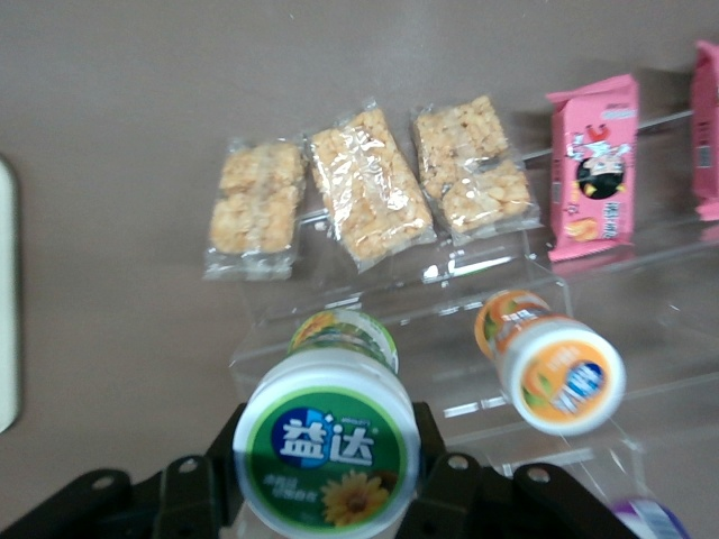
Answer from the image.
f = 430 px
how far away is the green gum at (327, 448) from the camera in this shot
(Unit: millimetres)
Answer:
The camera is separated from the green gum at (327, 448) by 121 mm.
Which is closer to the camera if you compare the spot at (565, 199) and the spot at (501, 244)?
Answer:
Of the spot at (501, 244) and the spot at (565, 199), the one nearer the lens is the spot at (565, 199).
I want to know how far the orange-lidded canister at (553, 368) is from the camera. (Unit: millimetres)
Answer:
In this image, the depth of the orange-lidded canister at (553, 368) is roughly 206 mm.
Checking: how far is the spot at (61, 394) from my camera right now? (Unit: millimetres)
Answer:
The spot at (61, 394) lies at roughly 397 mm from the camera.
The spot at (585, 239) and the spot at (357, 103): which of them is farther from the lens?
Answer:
Of the pair the spot at (585, 239) and the spot at (357, 103), the one farther out is the spot at (357, 103).
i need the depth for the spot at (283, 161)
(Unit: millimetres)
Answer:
Seen from the camera, the spot at (283, 161) lies at a depth of 330 mm.
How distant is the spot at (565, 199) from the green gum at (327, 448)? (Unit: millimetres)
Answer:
As the crow flies, the green gum at (327, 448) to the spot at (565, 199) is 250 mm.
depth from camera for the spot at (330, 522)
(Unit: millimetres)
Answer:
The camera is separated from the spot at (330, 522) by 124 mm.
